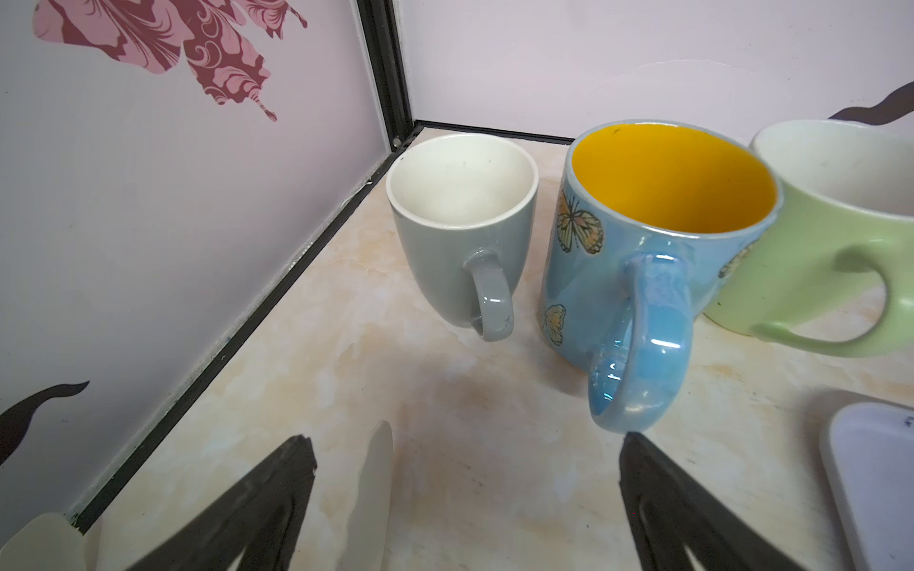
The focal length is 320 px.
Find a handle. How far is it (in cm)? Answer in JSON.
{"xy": [636, 377], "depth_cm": 10.9}
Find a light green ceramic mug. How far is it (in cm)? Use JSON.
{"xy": [836, 244], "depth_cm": 14.0}
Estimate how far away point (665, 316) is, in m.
0.107
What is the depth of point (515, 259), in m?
0.166
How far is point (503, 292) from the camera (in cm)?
13.5
